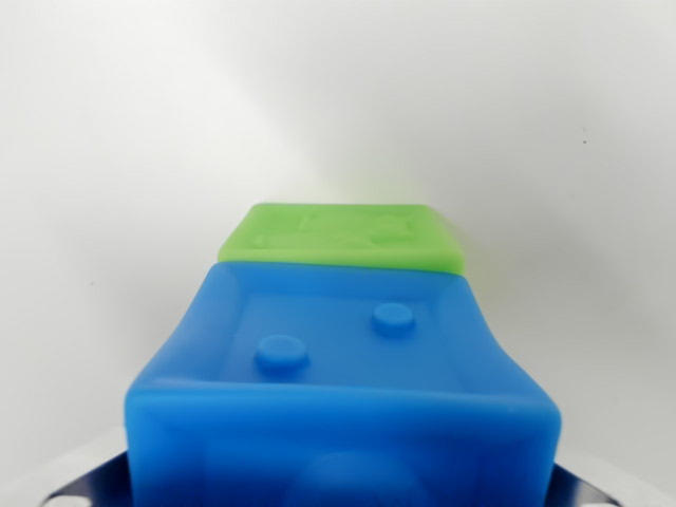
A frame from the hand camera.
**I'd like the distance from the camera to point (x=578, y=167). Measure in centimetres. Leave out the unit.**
16.5

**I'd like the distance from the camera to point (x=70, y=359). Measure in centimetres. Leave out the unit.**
18.4

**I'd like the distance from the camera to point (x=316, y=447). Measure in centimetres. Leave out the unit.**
7.0

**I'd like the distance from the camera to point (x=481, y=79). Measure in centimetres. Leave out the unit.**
15.8

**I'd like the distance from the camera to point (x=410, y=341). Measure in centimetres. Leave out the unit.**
8.6

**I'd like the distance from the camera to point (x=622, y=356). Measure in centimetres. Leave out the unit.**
18.4

